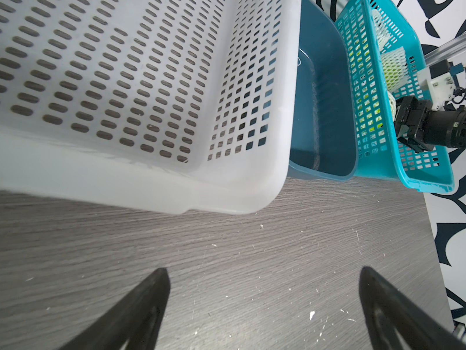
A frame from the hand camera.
**How much lateral travel brings the tool tip in line with the teal basket at pixel (388, 161)? A rough figure will do.**
right: 7in

**What two moves in the plane at right angles to the fingers would put the TCP in line with the white basket at pixel (135, 100)? A rough figure will do.**
left: 5in, up: 2in

**From the tips of the fingers, how far forward along the approach axis is the teal basket at pixel (388, 161)? A rough figure will do.**
roughly 7in

**How much more must the gripper move forward for its fingers to be level with the white basket at pixel (135, 100)? A rough figure will do.**
roughly 5in

